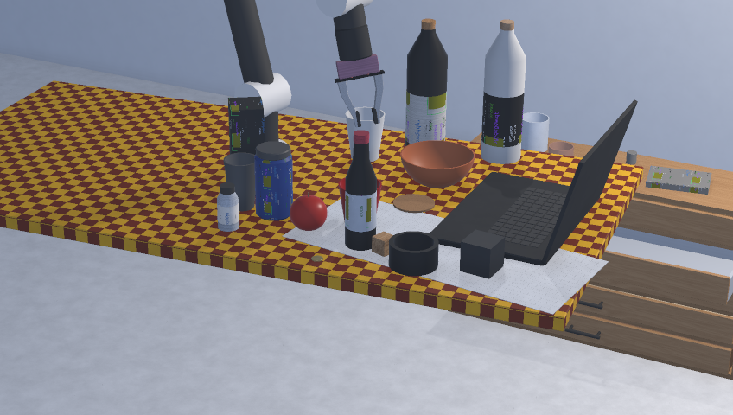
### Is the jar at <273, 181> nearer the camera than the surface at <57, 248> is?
Yes

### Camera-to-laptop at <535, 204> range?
2.93 m

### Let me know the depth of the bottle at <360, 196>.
2.72 m

